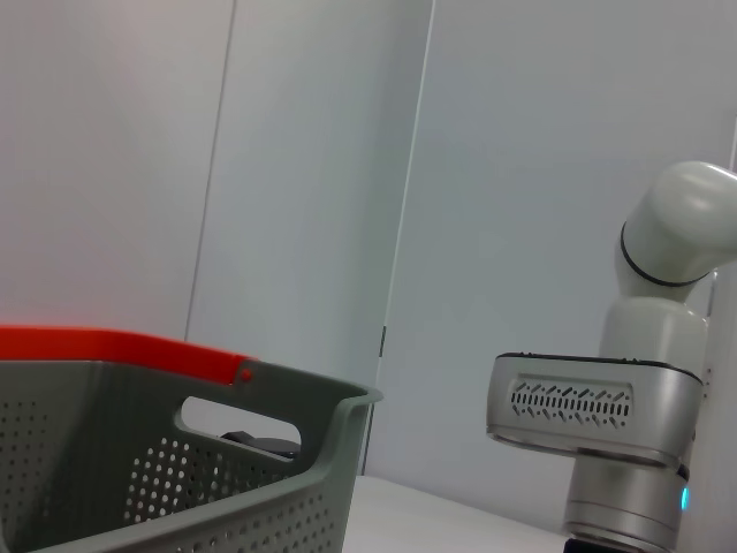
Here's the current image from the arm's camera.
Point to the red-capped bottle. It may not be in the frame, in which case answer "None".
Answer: None
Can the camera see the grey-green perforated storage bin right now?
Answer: Yes.
